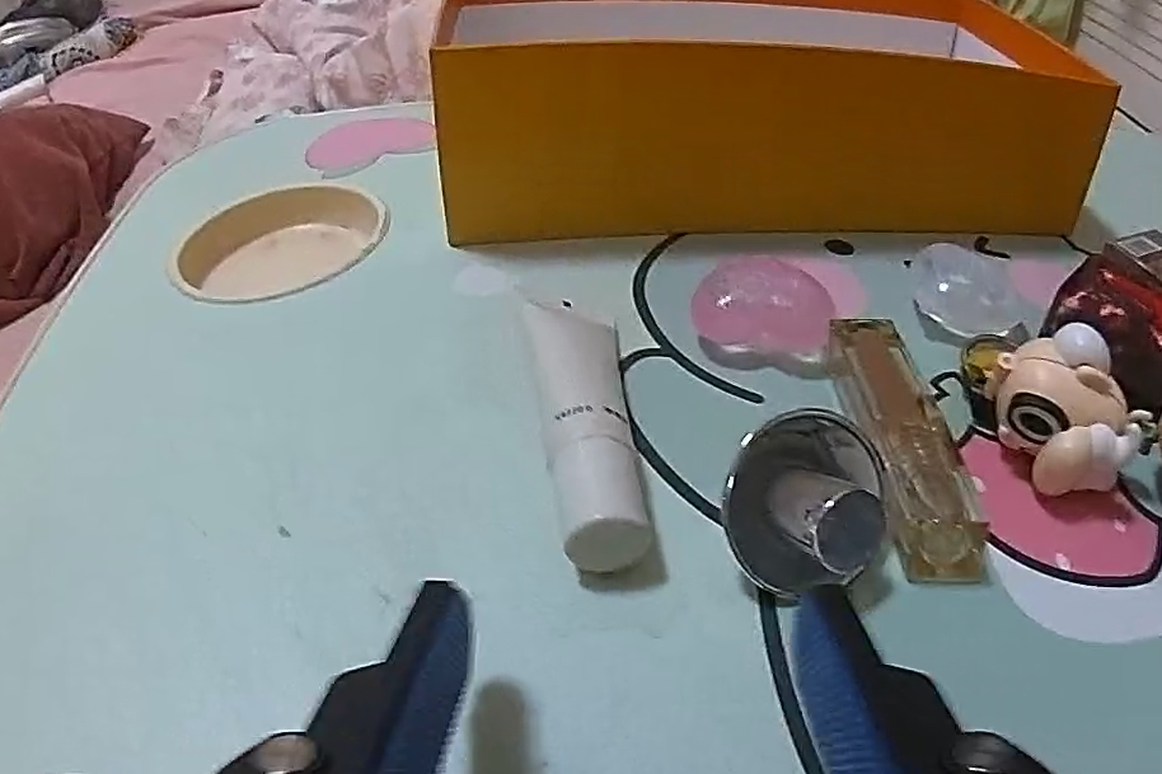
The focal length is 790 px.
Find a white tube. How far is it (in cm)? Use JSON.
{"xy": [584, 431], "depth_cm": 16.0}
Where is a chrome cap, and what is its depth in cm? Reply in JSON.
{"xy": [807, 503], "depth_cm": 14.2}
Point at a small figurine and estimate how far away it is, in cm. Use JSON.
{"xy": [1063, 421], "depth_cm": 16.0}
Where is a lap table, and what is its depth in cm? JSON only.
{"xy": [223, 520], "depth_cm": 16.0}
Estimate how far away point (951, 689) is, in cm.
13.5
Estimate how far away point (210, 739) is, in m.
0.12
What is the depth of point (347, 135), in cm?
31.7
